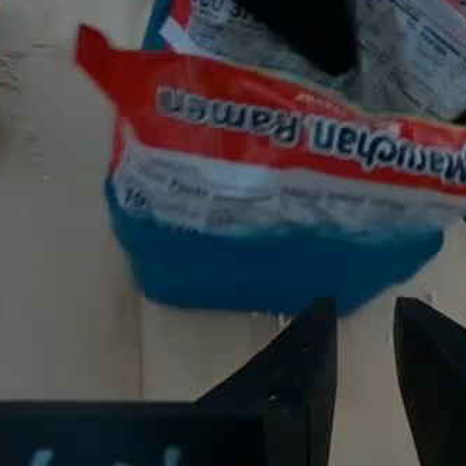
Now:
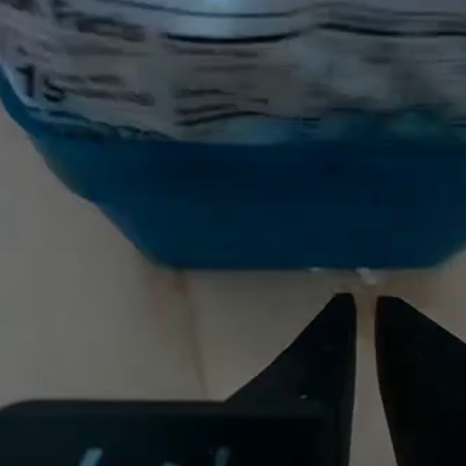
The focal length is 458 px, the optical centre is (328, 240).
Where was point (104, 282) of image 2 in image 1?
[78, 336]
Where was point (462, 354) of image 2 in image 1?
on the gripper
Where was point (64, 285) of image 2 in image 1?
[47, 335]
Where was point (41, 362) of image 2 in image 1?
[23, 390]
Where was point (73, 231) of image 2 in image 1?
[60, 296]
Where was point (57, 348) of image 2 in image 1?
[36, 381]
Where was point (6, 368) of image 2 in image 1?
out of view
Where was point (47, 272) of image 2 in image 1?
[36, 324]
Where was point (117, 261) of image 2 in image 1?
[89, 321]
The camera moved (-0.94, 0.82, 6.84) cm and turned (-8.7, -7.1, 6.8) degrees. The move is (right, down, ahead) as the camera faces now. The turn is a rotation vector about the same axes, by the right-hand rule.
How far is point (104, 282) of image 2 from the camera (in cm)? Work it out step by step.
Same point in image 1: (78, 336)
Lens distortion: small
Corrected for the turn = (78, 336) rotated by (8.7, 7.1, -6.8) degrees = (160, 285)
Shift in x = 160 - 104 = 56 px
Pixels from centre = 160 - 328 = -168 px
Depth = (focal length · move right - pixels from centre · move ahead) / shift = (458 · (-0.94) - (-168) · 6.84) / 56 = (-430.52 - (-1149.12)) / 56 = 718.6 / 56 = 12.8 cm
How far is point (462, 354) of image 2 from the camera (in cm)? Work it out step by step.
Same point in image 1: it moves with the camera, so can't triangulate
Depth by eye ≈ 7.4 cm
